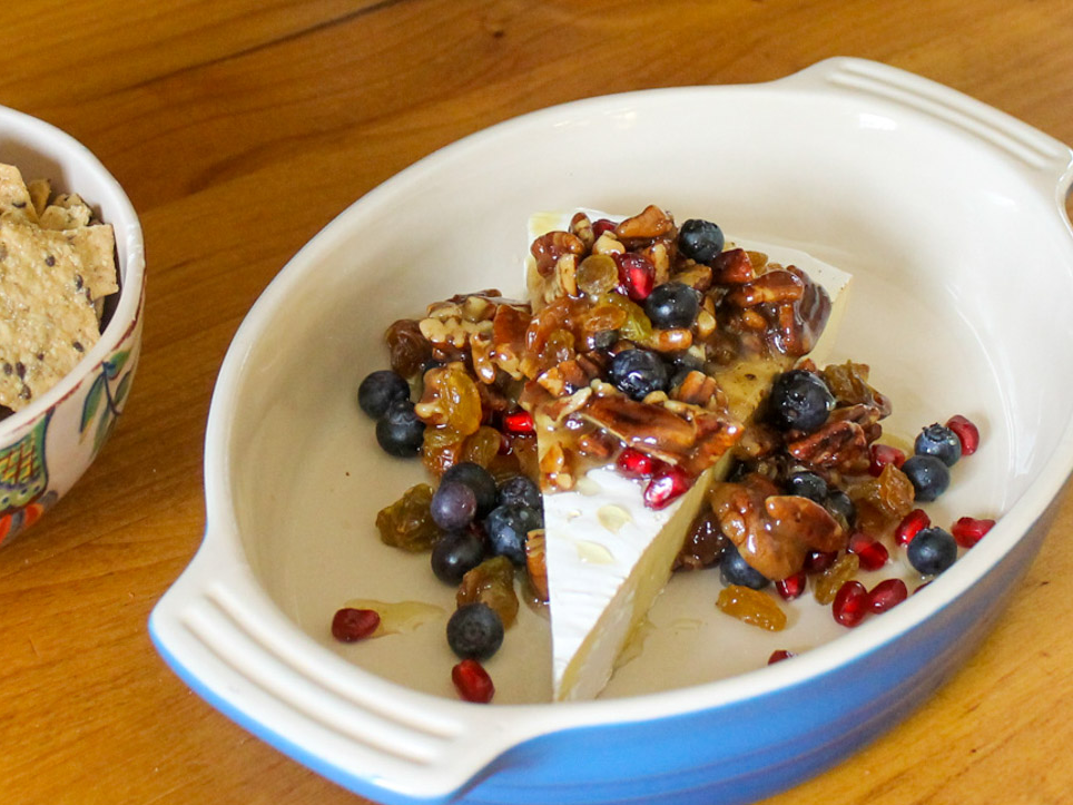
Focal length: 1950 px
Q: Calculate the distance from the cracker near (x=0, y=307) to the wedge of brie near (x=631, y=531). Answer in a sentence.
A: My estimate is 16.3 cm.
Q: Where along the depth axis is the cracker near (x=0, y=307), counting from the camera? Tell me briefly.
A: Estimated at 47.4 cm.
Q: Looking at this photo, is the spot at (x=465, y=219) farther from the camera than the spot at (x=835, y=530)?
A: Yes.
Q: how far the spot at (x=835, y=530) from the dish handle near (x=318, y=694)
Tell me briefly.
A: About 15.3 cm, straight-line.
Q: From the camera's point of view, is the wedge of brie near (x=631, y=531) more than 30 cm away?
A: Yes.
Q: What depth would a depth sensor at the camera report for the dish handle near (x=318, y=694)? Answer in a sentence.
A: It's about 40.5 cm away.
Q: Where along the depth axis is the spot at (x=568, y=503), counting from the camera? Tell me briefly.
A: About 48.3 cm from the camera.
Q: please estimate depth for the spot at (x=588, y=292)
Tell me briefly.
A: About 51.1 cm from the camera.
